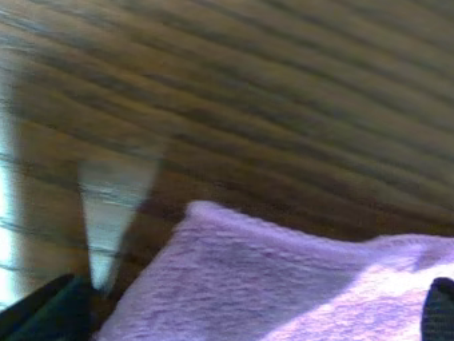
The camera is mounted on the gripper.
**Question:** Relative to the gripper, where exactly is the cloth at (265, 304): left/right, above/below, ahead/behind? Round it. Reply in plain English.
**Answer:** About 0 centimeters right, 1 centimeter down and 1 centimeter forward.

